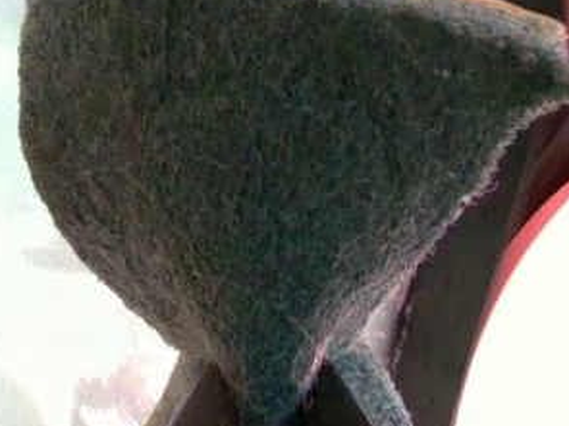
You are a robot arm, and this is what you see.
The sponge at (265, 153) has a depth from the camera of 3 inches.
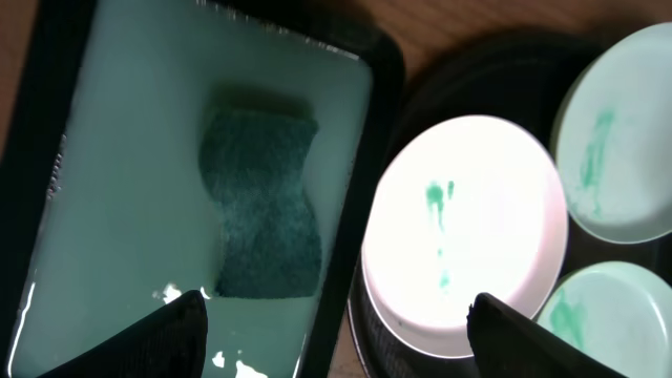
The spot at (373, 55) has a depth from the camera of 9 inches.
